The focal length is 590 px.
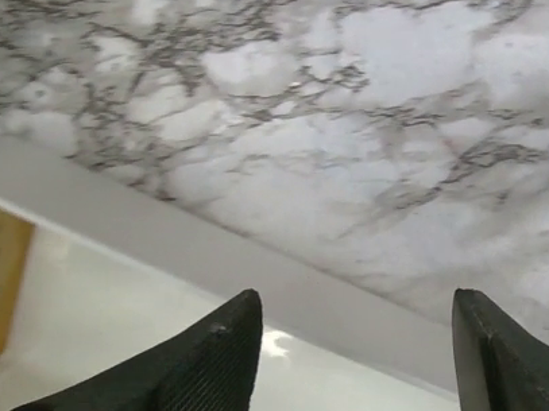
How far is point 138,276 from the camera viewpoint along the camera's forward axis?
0.274 m

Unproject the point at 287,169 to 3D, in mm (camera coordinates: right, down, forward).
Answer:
(7, -16, 261)

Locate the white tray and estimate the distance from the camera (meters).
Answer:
(328, 404), 0.275 meters

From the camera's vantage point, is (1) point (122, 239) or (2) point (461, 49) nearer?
(1) point (122, 239)

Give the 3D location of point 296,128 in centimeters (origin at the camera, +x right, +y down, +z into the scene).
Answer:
(1.0, -3.3, 25.8)

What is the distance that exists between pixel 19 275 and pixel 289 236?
117 millimetres

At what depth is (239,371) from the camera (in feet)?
0.417

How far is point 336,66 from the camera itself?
0.825 feet

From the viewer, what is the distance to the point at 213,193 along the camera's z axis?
0.876 ft

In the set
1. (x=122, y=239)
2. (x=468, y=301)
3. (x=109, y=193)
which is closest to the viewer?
(x=468, y=301)

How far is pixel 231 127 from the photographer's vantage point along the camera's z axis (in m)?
0.261

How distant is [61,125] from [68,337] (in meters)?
0.094

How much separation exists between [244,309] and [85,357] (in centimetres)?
17.5

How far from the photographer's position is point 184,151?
10.44 inches

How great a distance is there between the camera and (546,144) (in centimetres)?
24.4

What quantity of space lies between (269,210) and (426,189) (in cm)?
7.1

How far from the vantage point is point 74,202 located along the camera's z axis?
223 millimetres

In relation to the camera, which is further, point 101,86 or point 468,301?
point 101,86
